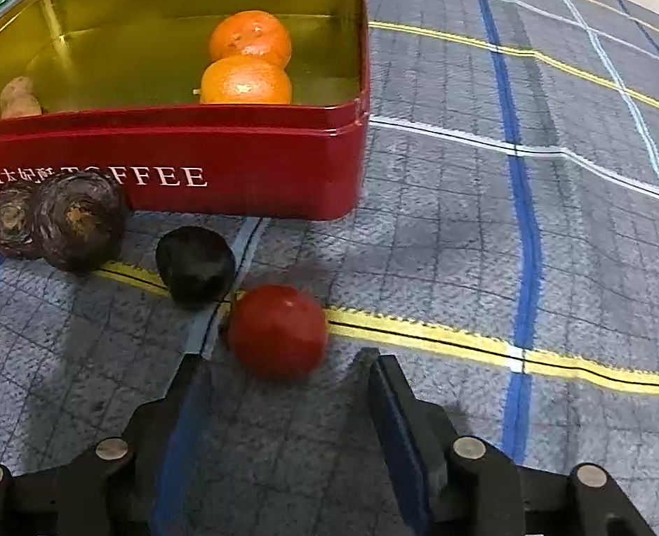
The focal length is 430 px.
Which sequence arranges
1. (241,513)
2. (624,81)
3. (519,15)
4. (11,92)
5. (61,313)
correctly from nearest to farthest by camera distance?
(241,513) → (61,313) → (11,92) → (624,81) → (519,15)

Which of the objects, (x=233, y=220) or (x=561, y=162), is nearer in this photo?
(x=233, y=220)

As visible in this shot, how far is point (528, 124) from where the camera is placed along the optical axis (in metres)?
0.20

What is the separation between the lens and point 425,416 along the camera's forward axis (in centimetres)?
8.9

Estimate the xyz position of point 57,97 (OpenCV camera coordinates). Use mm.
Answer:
(-163, -104, 209)

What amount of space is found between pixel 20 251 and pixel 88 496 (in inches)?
4.75

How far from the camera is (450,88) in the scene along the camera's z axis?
0.22 meters

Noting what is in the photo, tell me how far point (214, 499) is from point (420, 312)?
87 mm

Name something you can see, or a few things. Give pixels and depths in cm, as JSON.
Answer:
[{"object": "red tomato", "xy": [278, 331], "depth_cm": 11.5}]

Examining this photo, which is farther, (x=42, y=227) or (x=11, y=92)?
(x=11, y=92)

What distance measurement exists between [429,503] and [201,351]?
89mm

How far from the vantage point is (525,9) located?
0.30 meters

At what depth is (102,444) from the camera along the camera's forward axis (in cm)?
7.2

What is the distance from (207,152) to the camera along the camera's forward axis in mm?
136

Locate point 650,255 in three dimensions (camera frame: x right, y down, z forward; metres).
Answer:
(0.151, -0.004, 0.161)

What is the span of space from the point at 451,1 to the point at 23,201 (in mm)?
332

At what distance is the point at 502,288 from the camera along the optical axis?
0.15 metres

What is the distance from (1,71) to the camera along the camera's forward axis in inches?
8.03
